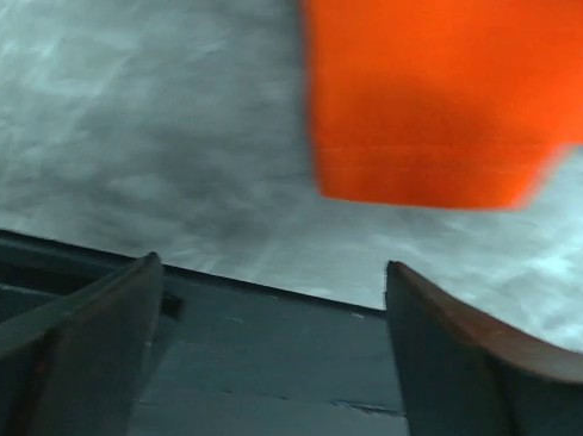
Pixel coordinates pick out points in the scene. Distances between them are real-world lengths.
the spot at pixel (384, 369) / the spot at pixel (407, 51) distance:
0.163 metres
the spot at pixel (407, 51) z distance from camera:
0.126 metres
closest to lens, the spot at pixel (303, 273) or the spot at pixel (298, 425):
the spot at pixel (303, 273)
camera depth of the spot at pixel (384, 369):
0.234 metres
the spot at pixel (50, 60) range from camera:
0.118 metres
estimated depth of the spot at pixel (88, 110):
0.128 metres
